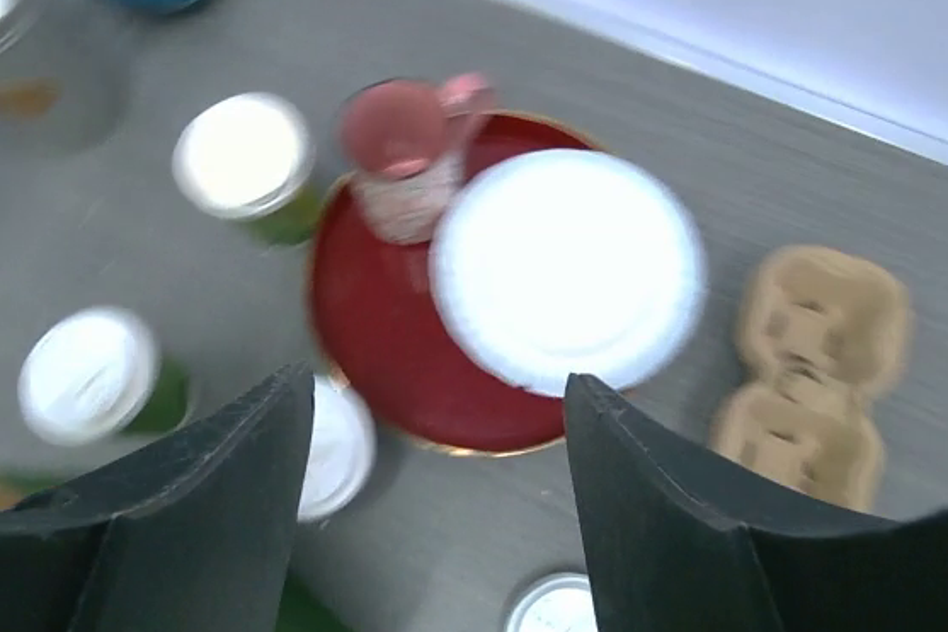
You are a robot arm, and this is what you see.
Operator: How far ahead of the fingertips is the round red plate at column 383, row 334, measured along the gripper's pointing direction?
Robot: ~0.260 meters
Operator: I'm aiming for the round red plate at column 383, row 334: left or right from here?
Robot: left
